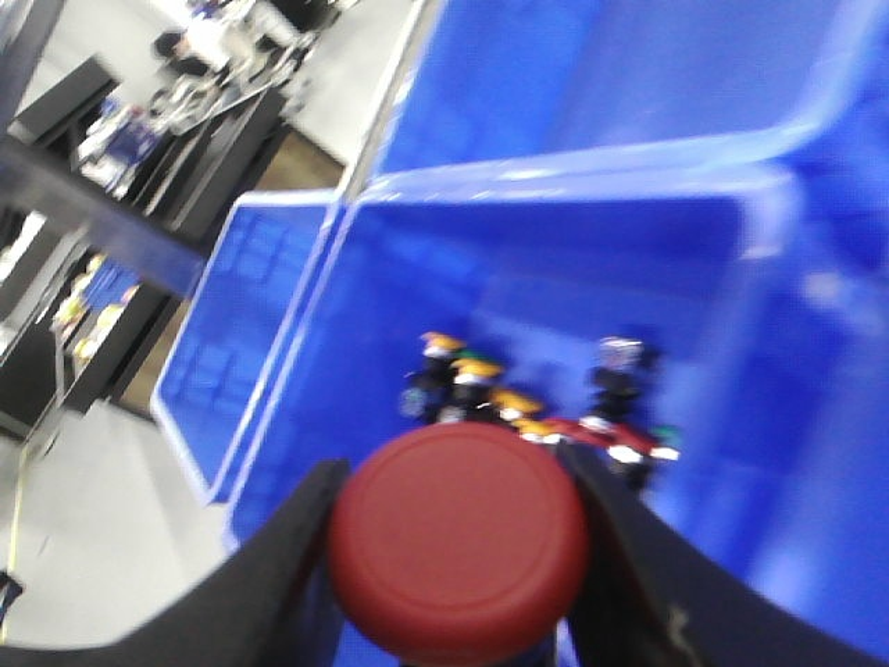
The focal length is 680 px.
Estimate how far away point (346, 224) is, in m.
0.610
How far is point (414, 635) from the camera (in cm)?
8.9
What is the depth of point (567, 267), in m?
0.528
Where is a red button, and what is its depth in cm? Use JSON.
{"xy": [459, 549], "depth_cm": 9.7}
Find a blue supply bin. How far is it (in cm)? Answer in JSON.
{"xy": [209, 392], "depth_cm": 103.4}
